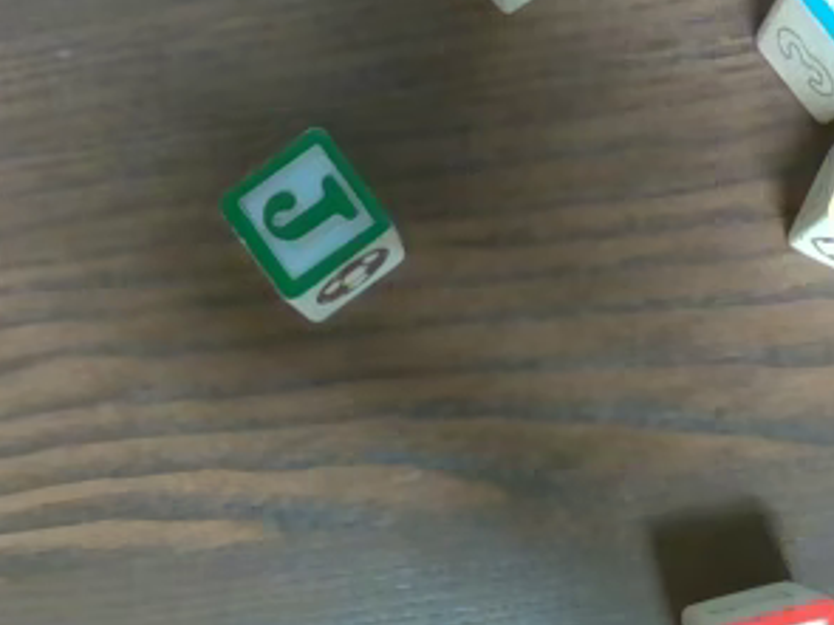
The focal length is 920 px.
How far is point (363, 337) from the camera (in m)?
0.23
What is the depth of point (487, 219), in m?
0.23
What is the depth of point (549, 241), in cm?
23.4
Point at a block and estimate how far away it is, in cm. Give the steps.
Position in the image: (303, 210)
Edges: (260, 267), (367, 188)
Apparent size = √((367 − 260)² + (267 − 188)²) = 133 px
True size ≈ 3.0 cm
Depth = focal length × true size / apparent size = 920 × 3.0 / 133 = 20.8 cm
